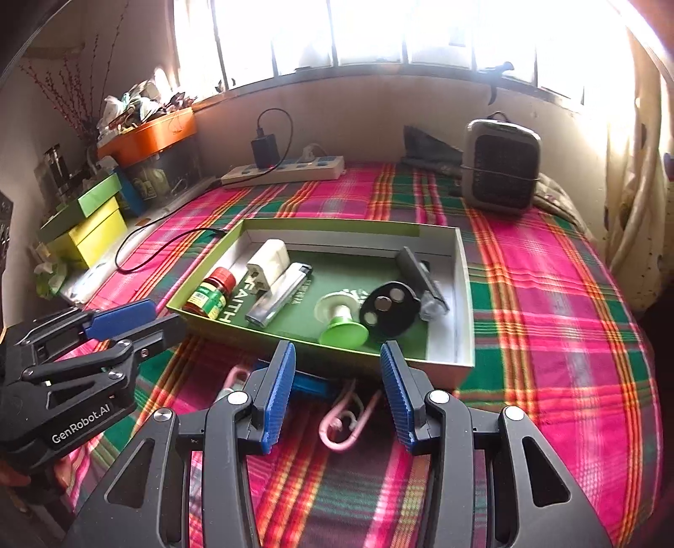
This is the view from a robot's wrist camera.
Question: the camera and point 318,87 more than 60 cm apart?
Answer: no

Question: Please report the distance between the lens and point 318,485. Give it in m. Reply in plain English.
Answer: From the viewpoint of this photo, point 318,485 is 0.119 m away.

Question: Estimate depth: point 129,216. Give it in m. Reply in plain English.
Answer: Point 129,216 is at a depth of 0.494 m.

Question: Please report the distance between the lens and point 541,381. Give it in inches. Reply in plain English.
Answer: Relative to the camera, point 541,381 sits at a depth of 5.5 in.

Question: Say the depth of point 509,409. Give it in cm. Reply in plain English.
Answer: The estimated depth of point 509,409 from the camera is 6.4 cm.

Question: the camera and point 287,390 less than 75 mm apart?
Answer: no

